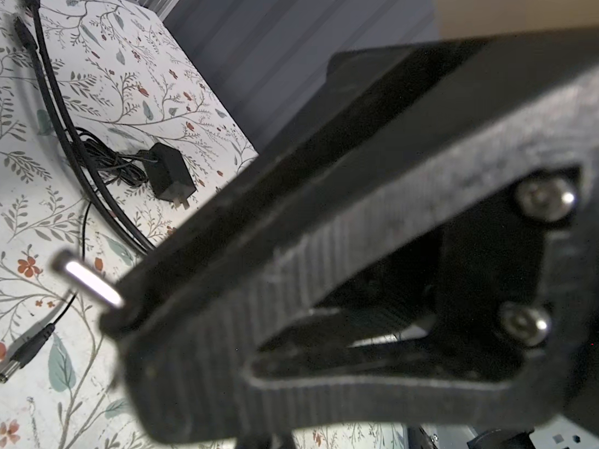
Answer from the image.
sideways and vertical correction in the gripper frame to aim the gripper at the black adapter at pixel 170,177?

Left 8.5cm / down 3.9cm

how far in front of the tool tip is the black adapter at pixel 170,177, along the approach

Approximately 27.1cm

